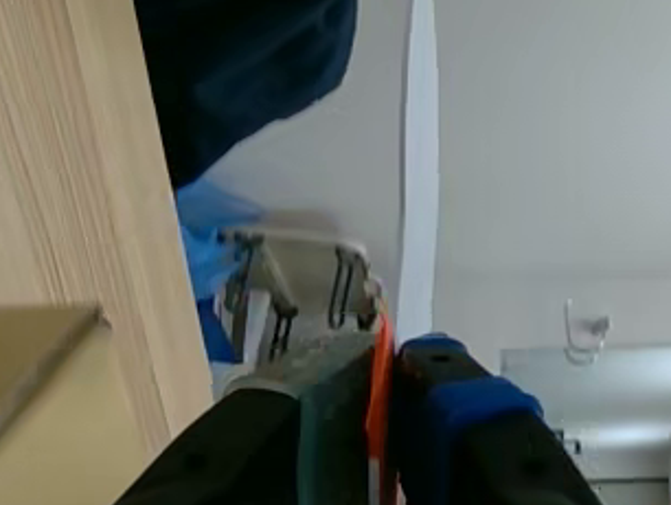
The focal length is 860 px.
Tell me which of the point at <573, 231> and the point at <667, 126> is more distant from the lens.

the point at <573, 231>

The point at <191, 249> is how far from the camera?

2.00 meters

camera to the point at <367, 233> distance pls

2.29 meters

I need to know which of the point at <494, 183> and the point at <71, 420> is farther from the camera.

the point at <494, 183>

